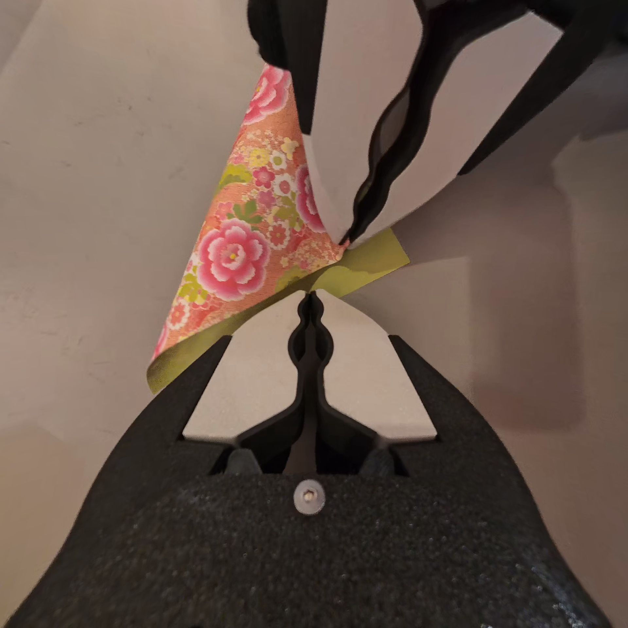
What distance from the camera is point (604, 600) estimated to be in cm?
11.2

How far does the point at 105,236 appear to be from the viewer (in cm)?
16.7

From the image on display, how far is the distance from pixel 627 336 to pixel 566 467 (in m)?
0.069

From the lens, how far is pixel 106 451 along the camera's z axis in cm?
14.7

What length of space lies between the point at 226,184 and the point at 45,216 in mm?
146

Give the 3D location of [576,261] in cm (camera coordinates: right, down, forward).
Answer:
(13.3, -2.7, 13.3)

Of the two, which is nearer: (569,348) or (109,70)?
(569,348)

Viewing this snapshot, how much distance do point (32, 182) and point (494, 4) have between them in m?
0.262

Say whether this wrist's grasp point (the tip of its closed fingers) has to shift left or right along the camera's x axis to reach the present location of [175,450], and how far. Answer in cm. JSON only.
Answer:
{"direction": "left", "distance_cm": 3.0}

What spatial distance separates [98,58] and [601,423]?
0.374 metres

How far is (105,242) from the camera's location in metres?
0.166

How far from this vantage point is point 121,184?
0.171m

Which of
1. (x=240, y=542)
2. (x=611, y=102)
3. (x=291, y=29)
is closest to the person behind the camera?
(x=240, y=542)

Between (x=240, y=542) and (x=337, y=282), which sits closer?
(x=240, y=542)

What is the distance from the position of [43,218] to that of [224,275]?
0.511 feet

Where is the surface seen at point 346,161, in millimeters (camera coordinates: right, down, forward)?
(12, -56, 96)

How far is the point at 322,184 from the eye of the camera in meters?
0.104

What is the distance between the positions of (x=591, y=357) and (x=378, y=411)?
0.130 m

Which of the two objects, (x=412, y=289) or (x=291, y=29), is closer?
(x=291, y=29)

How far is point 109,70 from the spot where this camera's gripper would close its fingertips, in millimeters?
219

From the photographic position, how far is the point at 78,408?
0.501 ft

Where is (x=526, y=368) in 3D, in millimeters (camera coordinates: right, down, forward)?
(104, 27, 129)

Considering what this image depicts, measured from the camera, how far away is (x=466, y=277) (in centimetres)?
13.9

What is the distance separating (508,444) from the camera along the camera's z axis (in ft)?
0.411

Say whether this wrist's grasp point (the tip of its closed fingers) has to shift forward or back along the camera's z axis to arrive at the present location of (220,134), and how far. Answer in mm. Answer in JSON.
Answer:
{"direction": "forward", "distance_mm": 25}

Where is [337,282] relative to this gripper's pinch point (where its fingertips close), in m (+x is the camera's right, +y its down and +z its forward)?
(0.014, -0.008, 0.003)

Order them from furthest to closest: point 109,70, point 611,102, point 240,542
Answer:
point 109,70 → point 611,102 → point 240,542
